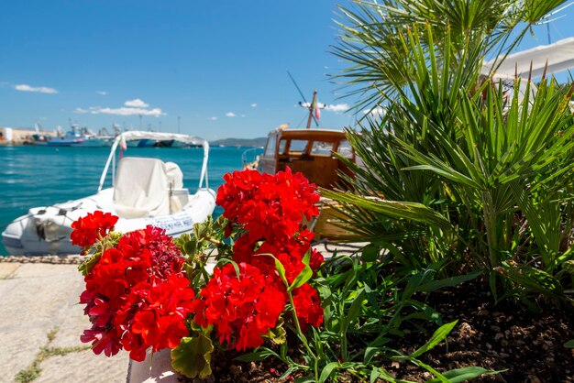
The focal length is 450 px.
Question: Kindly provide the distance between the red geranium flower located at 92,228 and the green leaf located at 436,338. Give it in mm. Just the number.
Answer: 524

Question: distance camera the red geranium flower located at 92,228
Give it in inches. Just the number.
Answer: 26.8

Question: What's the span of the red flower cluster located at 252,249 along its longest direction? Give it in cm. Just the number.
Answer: 26.4

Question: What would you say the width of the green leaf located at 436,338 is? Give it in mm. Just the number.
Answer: 14

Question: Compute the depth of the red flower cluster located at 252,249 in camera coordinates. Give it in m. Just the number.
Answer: 0.695

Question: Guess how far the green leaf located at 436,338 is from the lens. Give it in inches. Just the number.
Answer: 23.9

